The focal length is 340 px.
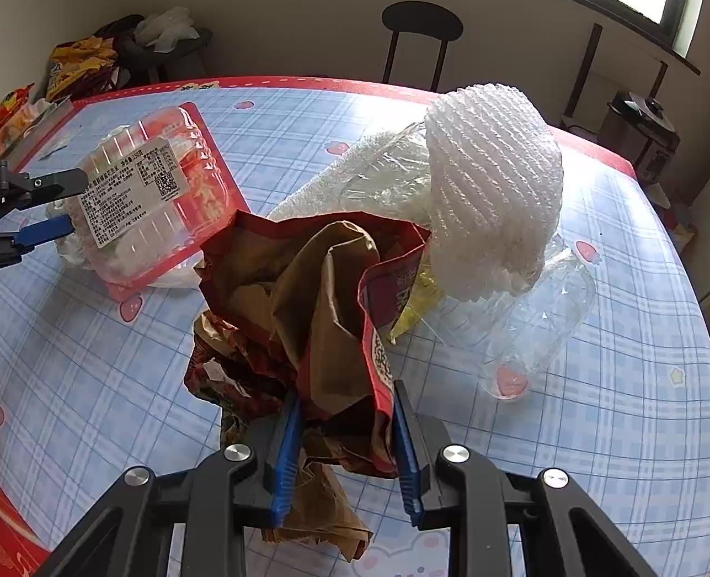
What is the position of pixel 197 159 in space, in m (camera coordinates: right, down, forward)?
(-0.114, -0.095, 0.216)

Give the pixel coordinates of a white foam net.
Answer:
(496,184)

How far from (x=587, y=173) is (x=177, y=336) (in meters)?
0.47

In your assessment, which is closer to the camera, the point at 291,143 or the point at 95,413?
the point at 95,413

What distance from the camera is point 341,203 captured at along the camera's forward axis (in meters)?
0.22

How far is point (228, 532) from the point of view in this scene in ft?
0.16

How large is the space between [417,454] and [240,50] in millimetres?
1434

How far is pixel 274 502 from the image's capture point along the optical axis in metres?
0.06

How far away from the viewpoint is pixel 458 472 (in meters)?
0.07

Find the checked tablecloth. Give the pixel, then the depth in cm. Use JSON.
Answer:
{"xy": [595, 460], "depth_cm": 17.2}

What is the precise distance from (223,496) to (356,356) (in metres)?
0.05

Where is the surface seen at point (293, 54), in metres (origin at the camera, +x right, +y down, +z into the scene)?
(-0.224, -0.884, 1.043)

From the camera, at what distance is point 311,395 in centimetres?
9.9

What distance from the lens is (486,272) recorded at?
14.8cm

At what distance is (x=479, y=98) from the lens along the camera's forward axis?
156mm

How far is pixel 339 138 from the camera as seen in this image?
0.35 m

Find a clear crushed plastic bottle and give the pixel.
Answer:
(534, 322)

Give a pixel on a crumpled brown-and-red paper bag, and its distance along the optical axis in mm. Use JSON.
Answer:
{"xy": [325, 322], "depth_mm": 97}

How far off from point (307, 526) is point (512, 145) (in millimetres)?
192

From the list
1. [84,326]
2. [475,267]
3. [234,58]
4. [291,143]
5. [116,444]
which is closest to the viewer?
[475,267]

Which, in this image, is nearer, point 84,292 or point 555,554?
point 555,554
